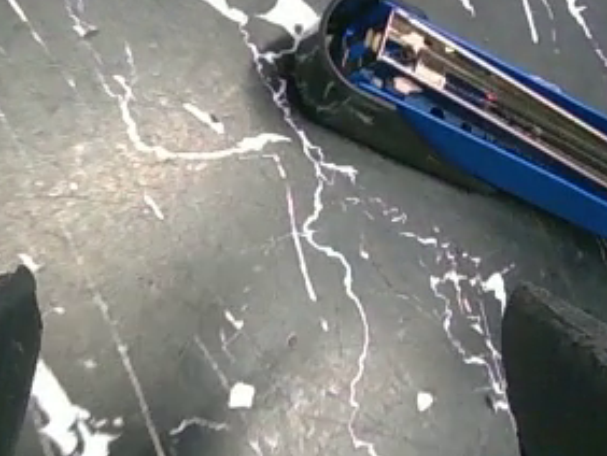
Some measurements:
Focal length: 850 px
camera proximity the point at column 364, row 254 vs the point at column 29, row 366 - The point at column 29, row 366.
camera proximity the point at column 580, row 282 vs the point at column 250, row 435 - The point at column 250, row 435.
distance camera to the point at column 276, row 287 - 20.1 centimeters.
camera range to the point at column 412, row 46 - 19.1 centimeters.
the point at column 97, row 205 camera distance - 18.5 centimeters.
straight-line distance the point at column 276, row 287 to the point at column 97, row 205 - 4.6 centimeters.
